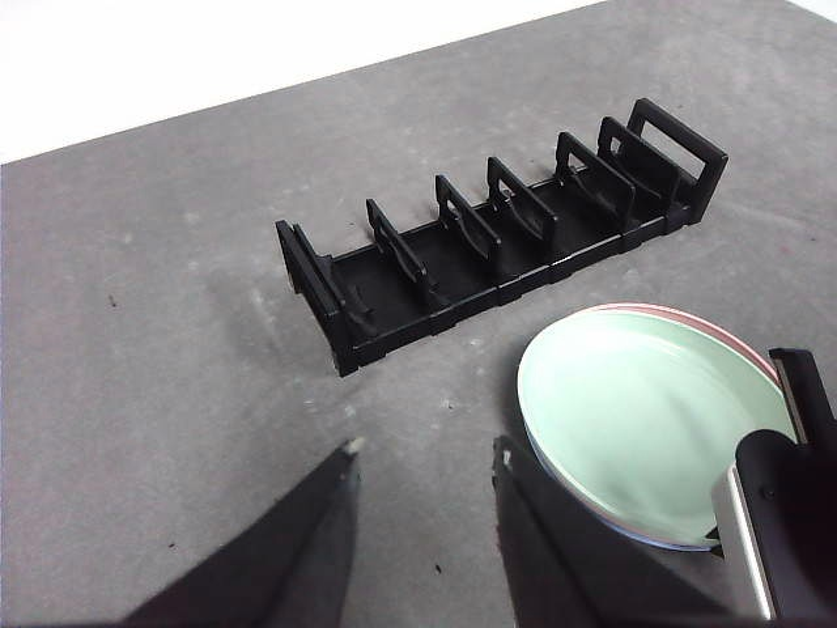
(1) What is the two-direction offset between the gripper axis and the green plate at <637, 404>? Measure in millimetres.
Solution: right by 162; down by 158
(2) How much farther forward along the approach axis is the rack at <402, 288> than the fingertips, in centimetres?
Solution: 40.9
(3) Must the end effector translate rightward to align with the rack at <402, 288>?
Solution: Nope
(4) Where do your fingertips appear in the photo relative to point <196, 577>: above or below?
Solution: Above
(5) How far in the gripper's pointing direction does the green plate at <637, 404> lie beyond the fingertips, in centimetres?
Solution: 30.7
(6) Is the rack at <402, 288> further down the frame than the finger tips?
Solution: Nope
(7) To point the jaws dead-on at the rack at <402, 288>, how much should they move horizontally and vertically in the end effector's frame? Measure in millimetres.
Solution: left by 25; down by 96
